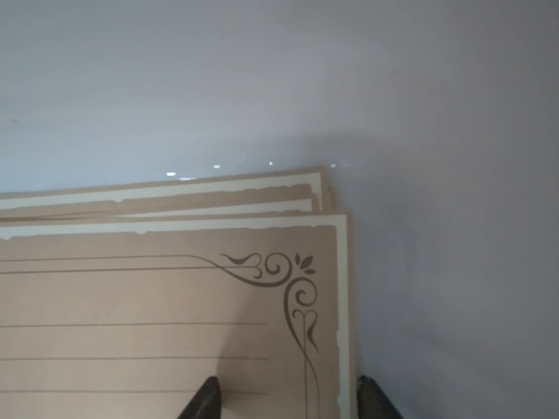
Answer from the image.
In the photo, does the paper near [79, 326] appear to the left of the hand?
yes

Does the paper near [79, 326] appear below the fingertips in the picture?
no

